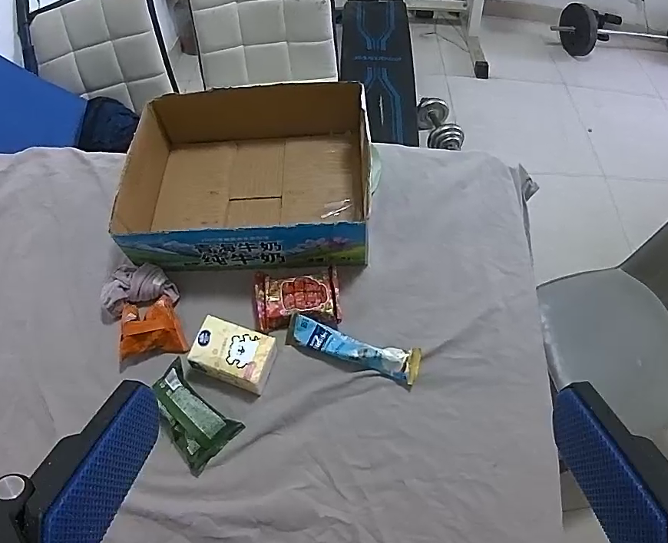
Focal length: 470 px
The camera sees the red packet @ (300, 296) at a depth of 60.5 centimetres.
The estimated depth of the green packet @ (193, 416) from the camera is 53.1 centimetres.
From where the picture was taken, the empty cardboard box @ (249, 180) is about 70.4 centimetres away.
Judging by eye, the blue packet @ (353, 349) is 56.5 centimetres from the camera.
The camera depth at the yellow tissue pack @ (235, 351) is 55.4 centimetres.
The crumpled grey cloth @ (137, 286) is at a depth of 60.1 centimetres.
